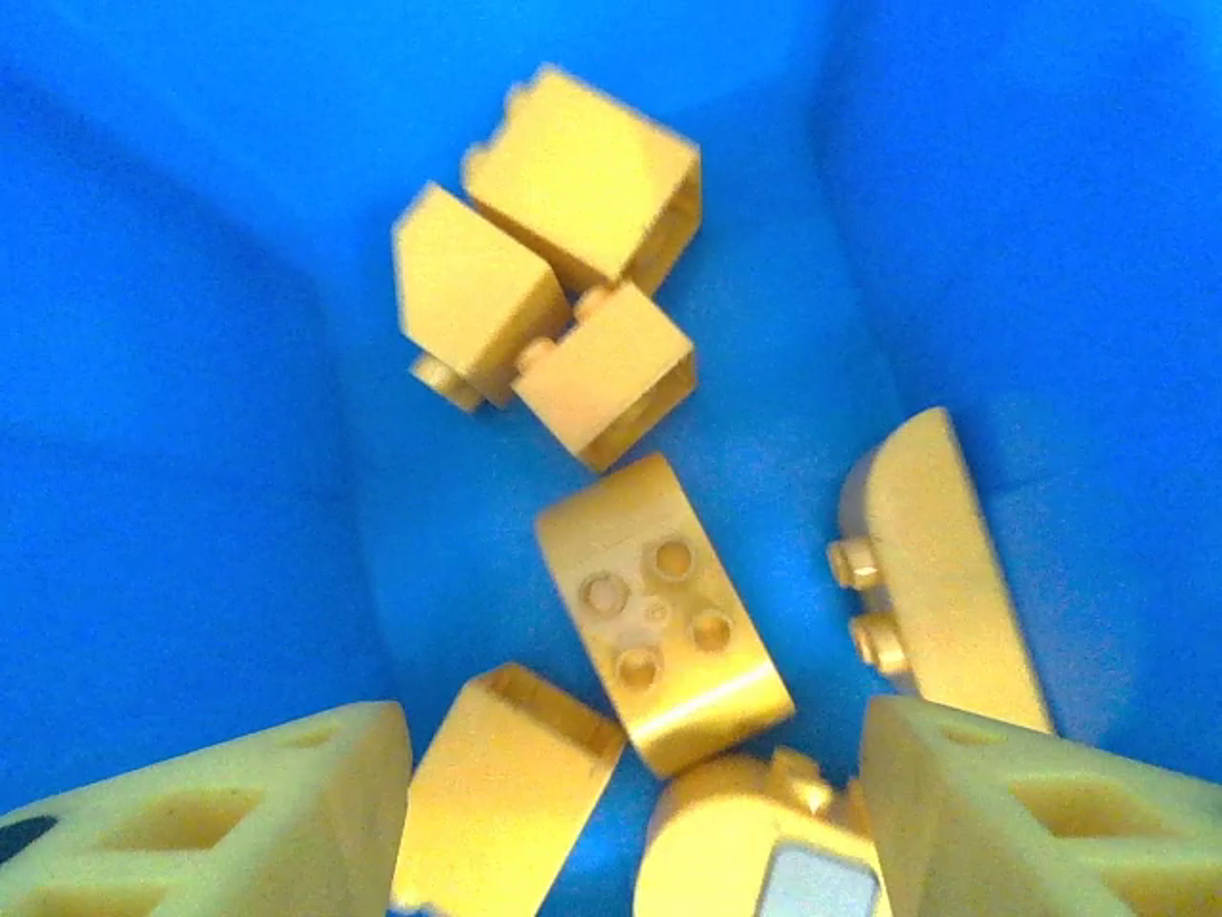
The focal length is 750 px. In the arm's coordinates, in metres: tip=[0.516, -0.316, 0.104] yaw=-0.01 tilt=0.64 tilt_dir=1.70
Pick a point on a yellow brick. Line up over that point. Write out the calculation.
Yellow brick: pixel (596, 186)
Spot straight below the gripper: (659, 692)
Gap right in the image ≈ -0.010 m
Gap up in the image ≈ 0.098 m
Image right, in the arm's axes = (cos(yaw), sin(yaw)) = (cos(-0.01), sin(-0.01)) = (1.000, -0.010)
Image up, in the arm's axes = (-sin(yaw), cos(yaw)) = (0.010, 1.000)
Move = gap right × image right + gap up × image up = -0.010 × (1.000, -0.010) + 0.098 × (0.010, 1.000) = (-0.009, 0.098) m
New position = tip + move = (0.516, -0.316) + (-0.009, 0.098) = (0.507, -0.218) m
Length of the move = √((-0.009)² + 0.098²) = 0.098 m
Already lined up (within 0.02 m)? 0.098 ≥ 0.02, so no
